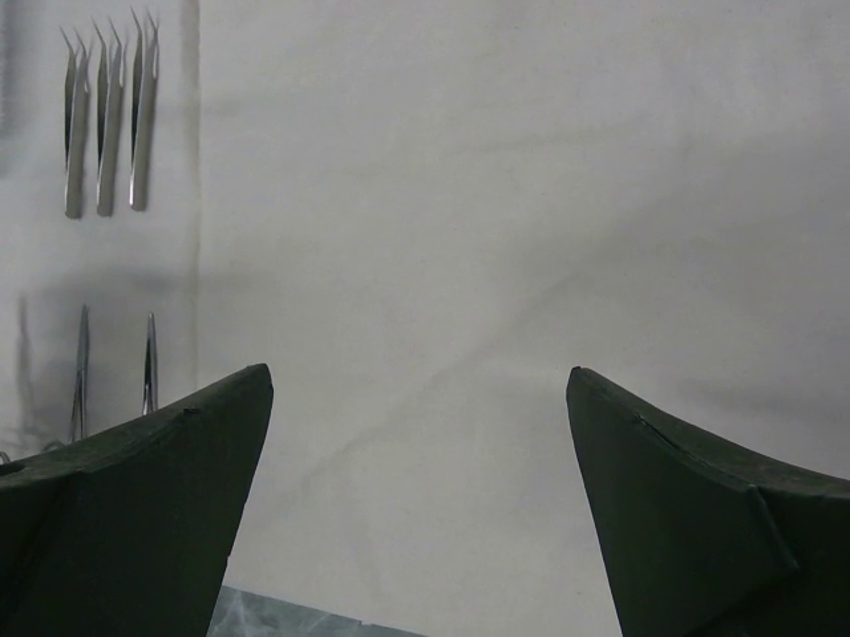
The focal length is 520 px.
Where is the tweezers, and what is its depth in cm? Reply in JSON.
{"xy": [146, 63], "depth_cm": 31.8}
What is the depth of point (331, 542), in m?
0.293
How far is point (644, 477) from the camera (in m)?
0.095
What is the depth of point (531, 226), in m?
0.251
